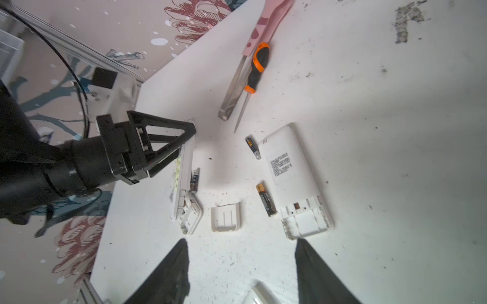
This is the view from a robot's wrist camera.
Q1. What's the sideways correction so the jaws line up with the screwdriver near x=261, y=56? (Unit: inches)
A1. Right 1.4 inches.

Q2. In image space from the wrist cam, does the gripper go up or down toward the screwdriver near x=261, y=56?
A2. Up.

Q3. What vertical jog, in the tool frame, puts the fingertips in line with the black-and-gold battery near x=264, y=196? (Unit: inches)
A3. Down 2.8 inches.

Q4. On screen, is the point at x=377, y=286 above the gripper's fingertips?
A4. No.

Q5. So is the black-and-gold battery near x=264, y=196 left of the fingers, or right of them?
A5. Right.

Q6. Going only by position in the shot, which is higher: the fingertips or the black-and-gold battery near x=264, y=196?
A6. The black-and-gold battery near x=264, y=196.

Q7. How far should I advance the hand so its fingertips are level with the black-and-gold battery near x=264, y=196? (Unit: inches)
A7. 4.7 inches.

